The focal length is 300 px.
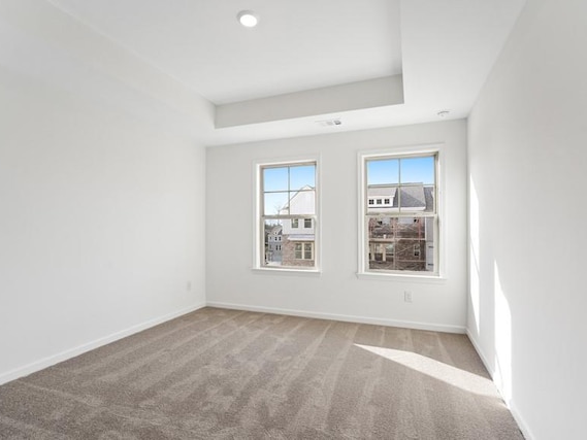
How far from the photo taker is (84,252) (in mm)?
2956

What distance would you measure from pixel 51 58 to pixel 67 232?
146 cm

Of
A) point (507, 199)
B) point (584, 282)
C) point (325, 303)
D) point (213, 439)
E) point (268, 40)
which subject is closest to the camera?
point (584, 282)

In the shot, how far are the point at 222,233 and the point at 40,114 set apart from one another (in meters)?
2.49

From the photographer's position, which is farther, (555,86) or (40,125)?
(40,125)

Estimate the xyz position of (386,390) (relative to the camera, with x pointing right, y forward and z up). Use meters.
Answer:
(0.69, 2.24, -1.27)

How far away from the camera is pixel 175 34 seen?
2394mm

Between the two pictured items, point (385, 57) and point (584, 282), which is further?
point (385, 57)

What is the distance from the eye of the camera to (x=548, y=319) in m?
1.45

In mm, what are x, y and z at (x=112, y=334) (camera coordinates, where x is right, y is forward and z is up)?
(-1908, 3209, -1212)

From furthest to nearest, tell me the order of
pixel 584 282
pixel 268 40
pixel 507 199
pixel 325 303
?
pixel 325 303 → pixel 268 40 → pixel 507 199 → pixel 584 282

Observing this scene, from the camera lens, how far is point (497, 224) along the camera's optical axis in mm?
2259

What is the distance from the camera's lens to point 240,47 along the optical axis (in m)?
2.57

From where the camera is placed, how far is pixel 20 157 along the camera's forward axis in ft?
8.13

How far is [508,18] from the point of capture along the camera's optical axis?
5.92 feet

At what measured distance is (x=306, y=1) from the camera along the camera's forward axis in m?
2.04

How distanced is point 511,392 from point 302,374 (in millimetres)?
1458

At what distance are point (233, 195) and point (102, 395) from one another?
2866 millimetres

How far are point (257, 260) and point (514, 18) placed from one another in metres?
3.65

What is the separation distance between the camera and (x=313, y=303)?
13.2 feet

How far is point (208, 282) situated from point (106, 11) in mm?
3472

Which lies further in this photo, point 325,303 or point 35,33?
point 325,303

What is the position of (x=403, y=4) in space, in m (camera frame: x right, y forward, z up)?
(0.64, 1.72, 1.24)
